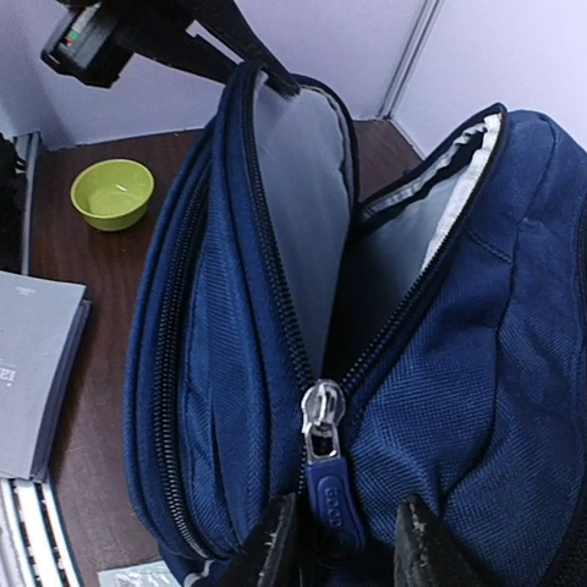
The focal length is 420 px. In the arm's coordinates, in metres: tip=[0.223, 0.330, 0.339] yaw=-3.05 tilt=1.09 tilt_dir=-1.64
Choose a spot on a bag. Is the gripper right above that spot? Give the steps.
Bag: at (487, 339)
Going straight down, the gripper lands at: (346, 512)
Gap right in the picture: about 0.039 m
Gap up in the picture: about 0.047 m
Picture right, in the arm's axes = (cos(yaw), sin(yaw)) = (cos(-3.05), sin(-3.05)) = (-0.996, -0.091)
Picture up, in the arm's axes = (-sin(yaw), cos(yaw)) = (0.091, -0.996)
Move = gap right * picture right + gap up * picture up = 0.039 * (-0.996, -0.091) + 0.047 * (0.091, -0.996) = (-0.035, -0.050) m
Target = tip + move = (0.223, 0.330) + (-0.035, -0.050) = (0.188, 0.280) m
Distance to move = sqrt((-0.035)^2 + (-0.050)^2) = 0.061 m
Lined up (within 0.02 m)? 0.061 >= 0.02, so no
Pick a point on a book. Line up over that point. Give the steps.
Book: at (9, 351)
Going straight down, the gripper lands at: (346, 512)
Gap right in the picture: about -0.278 m
Gap up in the picture: about 0.142 m
Picture right, in the arm's axes = (cos(yaw), sin(yaw)) = (cos(-3.05), sin(-3.05)) = (-0.996, -0.091)
Picture up, in the arm's axes = (-sin(yaw), cos(yaw)) = (0.091, -0.996)
Move = gap right * picture right + gap up * picture up = -0.278 * (-0.996, -0.091) + 0.142 * (0.091, -0.996) = (0.290, -0.116) m
Target = tip + move = (0.223, 0.330) + (0.290, -0.116) = (0.513, 0.214) m
Distance to move = sqrt(0.290^2 + (-0.116)^2) = 0.312 m
Lined up before the move (within 0.02 m)? 0.312 >= 0.02, so no
